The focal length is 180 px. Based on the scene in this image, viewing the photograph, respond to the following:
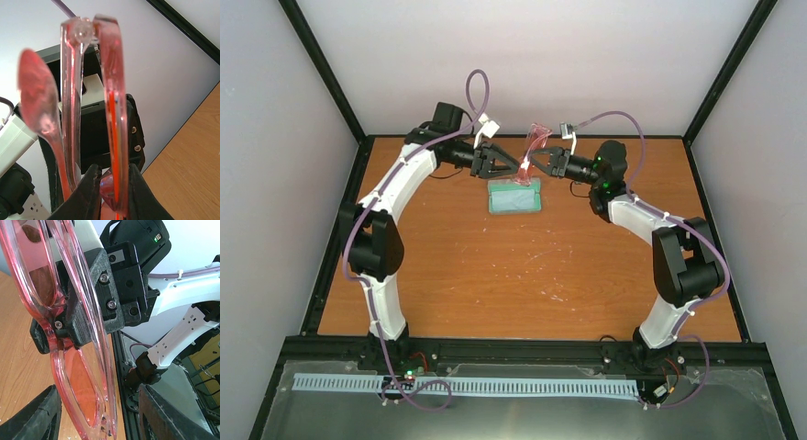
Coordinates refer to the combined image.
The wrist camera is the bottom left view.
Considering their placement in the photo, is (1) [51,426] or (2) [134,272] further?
(2) [134,272]

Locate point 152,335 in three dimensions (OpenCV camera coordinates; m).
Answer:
(0.216, 0.027, 0.928)

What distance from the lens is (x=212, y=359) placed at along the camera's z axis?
309.8 centimetres

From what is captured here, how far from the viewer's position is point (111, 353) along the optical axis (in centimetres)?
70.3

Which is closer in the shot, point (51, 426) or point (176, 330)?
point (51, 426)

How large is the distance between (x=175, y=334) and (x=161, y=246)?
12.05 inches

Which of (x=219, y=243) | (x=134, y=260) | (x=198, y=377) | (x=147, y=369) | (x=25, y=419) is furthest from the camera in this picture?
(x=198, y=377)

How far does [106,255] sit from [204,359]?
11.541 ft

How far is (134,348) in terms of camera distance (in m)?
0.851

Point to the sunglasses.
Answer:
[82,382]

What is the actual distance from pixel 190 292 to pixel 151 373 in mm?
296

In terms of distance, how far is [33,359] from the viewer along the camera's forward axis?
445 millimetres

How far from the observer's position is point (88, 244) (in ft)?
0.443

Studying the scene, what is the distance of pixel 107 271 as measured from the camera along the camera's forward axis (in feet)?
0.434

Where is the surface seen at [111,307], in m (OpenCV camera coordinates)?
(0.001, -0.017, 0.138)

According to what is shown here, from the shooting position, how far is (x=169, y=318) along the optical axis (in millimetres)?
870

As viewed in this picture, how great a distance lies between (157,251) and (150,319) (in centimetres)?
66.4

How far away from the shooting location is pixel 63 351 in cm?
9.0
